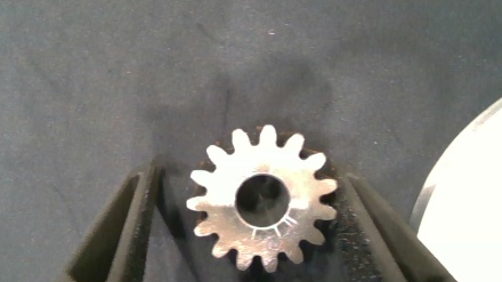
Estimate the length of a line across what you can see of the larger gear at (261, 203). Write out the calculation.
Real span: about 4.1 cm
Opposite edges: (259, 255), (265, 125)
Span in pixels = sqrt((265 - 259)^2 + (255 - 125)^2) = 130 px
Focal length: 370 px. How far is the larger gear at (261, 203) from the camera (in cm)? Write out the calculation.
Distance from the camera = focal length * real span / span in pixels = 370 * 4.1 / 130 = 11.7 cm
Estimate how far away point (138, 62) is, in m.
0.124
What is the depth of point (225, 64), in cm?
12.3
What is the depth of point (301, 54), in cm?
12.1
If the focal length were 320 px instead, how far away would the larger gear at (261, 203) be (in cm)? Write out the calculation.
Distance from the camera = focal length * real span / span in pixels = 320 * 4.1 / 130 = 10.1 cm
